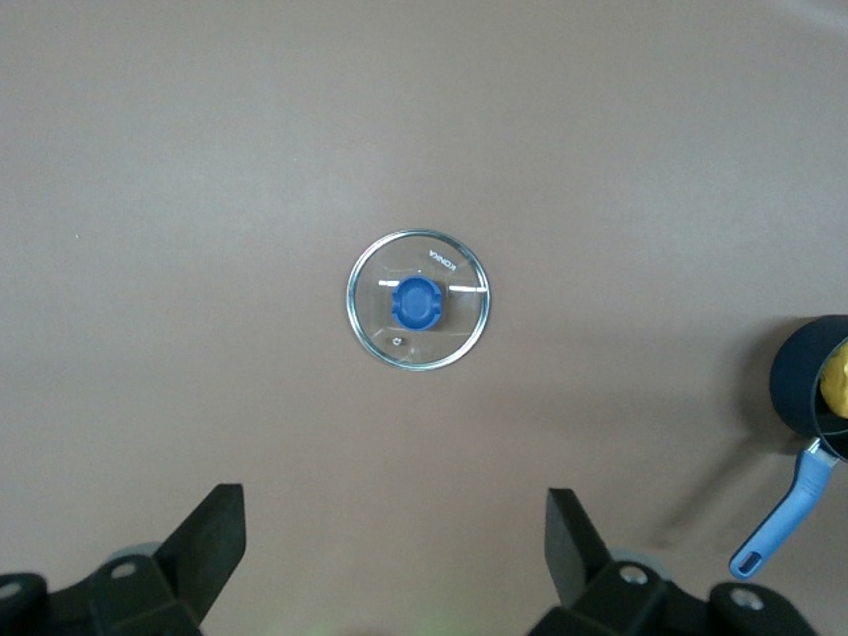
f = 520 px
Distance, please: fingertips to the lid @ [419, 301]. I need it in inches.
Approximately 16.3 in.
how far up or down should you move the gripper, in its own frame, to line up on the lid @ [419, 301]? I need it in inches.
Up by 2.0 in.
